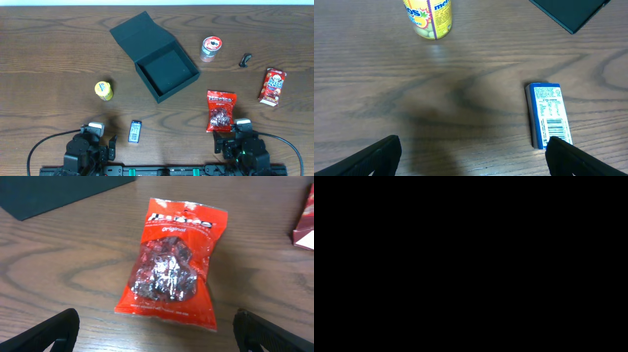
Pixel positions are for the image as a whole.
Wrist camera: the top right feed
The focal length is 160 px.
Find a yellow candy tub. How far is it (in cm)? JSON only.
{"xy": [429, 17], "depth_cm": 18.7}
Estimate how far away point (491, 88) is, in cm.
21.1
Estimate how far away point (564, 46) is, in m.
0.24
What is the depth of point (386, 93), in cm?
19.8
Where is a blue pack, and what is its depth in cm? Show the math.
Location: (548, 113)
Edge pixels: (529, 117), (565, 112)
Apparent size = √((565 − 529)² + (117 − 112)²) = 36 px
Physical size ≈ 4.1 cm
Distance = focal length × physical size ÷ apparent size = 160 × 4.1 ÷ 36 = 18.2 cm
